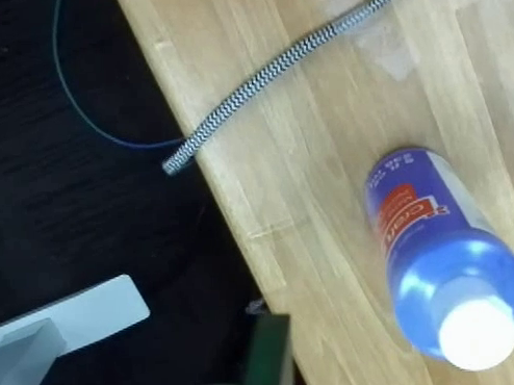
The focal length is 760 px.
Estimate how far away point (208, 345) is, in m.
1.242
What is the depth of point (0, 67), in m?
1.054
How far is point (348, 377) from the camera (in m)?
0.446
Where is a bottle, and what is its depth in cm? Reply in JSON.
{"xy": [457, 277], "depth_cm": 26.5}
